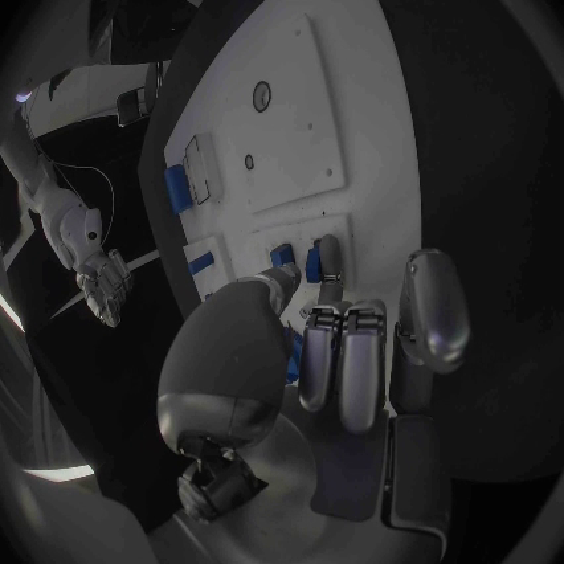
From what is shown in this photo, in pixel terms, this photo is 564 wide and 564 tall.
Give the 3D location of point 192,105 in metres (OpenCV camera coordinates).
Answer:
(-0.134, -0.206, 0.199)

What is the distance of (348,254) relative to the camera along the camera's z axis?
5.29 inches

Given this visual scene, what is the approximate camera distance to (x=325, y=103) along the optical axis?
0.10 metres

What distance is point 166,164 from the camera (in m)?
0.33

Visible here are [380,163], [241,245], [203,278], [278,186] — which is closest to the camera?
[380,163]

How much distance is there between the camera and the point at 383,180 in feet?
0.35

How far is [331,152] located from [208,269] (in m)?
0.24

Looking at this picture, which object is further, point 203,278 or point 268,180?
point 203,278

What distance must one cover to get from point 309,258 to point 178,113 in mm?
324

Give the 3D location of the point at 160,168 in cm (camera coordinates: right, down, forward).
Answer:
(-30.2, -22.2, 35.9)

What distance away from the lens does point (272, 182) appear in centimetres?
15.5

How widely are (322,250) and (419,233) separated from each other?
0.07 meters

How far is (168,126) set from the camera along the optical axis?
0.28 metres

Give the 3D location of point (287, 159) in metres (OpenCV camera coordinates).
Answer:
(0.004, -0.081, 0.137)

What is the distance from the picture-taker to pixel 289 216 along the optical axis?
167 mm

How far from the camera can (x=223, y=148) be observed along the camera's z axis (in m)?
0.19

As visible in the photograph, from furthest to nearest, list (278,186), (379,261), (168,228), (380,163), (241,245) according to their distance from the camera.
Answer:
(168,228), (241,245), (278,186), (379,261), (380,163)

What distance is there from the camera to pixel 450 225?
0.278ft

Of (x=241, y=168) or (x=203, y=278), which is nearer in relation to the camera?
(x=241, y=168)

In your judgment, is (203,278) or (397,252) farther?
(203,278)

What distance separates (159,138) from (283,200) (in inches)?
15.56

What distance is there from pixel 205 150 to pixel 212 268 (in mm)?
140

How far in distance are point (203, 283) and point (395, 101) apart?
336mm
